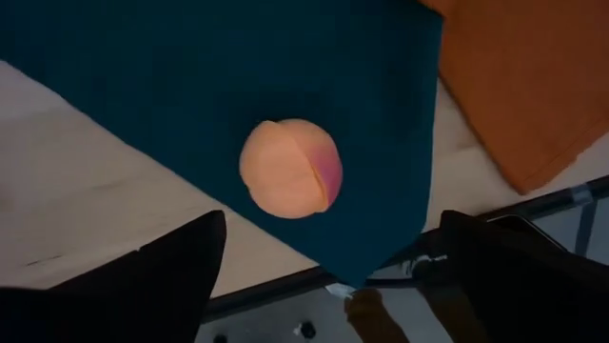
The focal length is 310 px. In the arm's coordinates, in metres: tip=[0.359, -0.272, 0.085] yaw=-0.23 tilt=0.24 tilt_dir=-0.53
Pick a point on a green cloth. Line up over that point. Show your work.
Green cloth: at (191, 95)
Where the gripper would land: (307, 180)
Offset right in the picture ≈ -0.052 m
Offset up in the picture ≈ 0.034 m
Picture right, in the arm's axes = (cos(yaw), sin(yaw)) = (cos(-0.23), sin(-0.23)) = (0.974, -0.228)
Picture up, in the arm's axes = (-sin(yaw), cos(yaw)) = (0.228, 0.974)
Move = offset right × picture right + offset up × picture up = -0.052 × (0.974, -0.228) + 0.034 × (0.228, 0.974) = (-0.043, 0.045) m
Goal = tip + move = (0.359, -0.272) + (-0.043, 0.045) = (0.316, -0.227) m
Distance to move = √((-0.043)² + 0.045²) = 0.062 m
Lined up before the move (within 0.02 m)? 0.062 ≥ 0.02, so no
